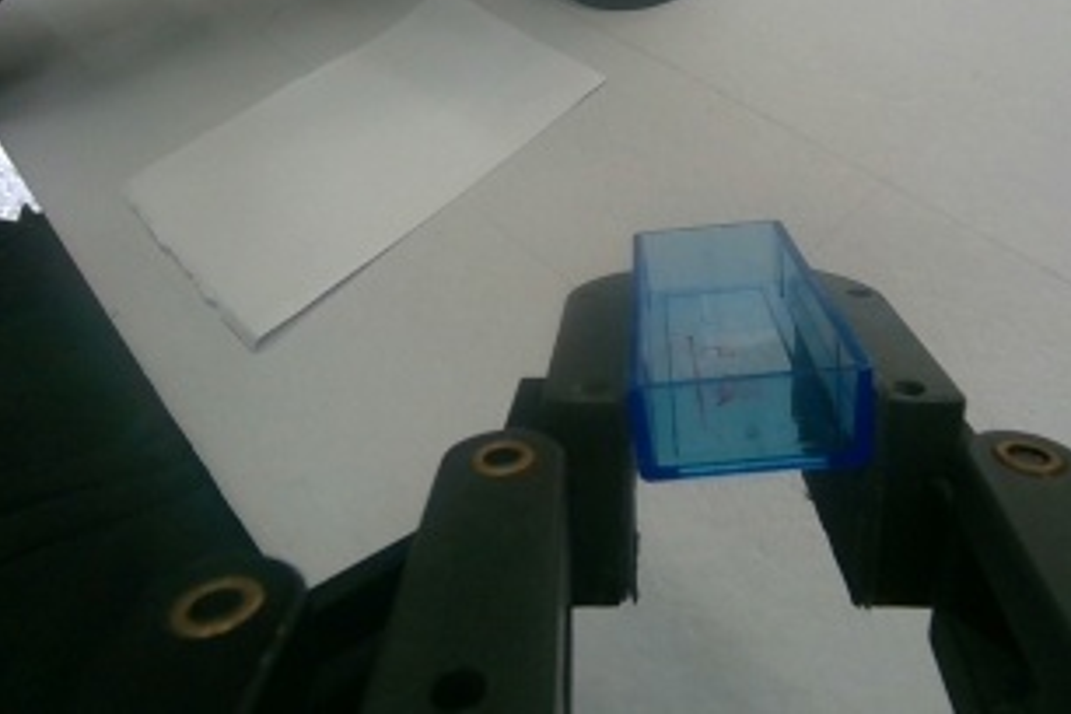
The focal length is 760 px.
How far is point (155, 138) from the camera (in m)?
0.295
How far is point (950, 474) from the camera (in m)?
0.074
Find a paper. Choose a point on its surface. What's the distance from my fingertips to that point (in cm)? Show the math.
Where the fingertips would meet: at (709, 337), depth ≈ 11.2 cm
Paper: at (278, 204), depth ≈ 26.5 cm
Forward = object depth − fingertip depth = 26.5 − 11.2 = 15.3 cm
Right of the fingertips ≈ -13.8 cm
Down from the fingertips ≈ -3.7 cm
Straight-line distance = √(forward² + right² + down²) = √(15.3² + (-13.8)² + (-3.7)²) = 20.9 cm
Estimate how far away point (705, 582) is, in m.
0.174
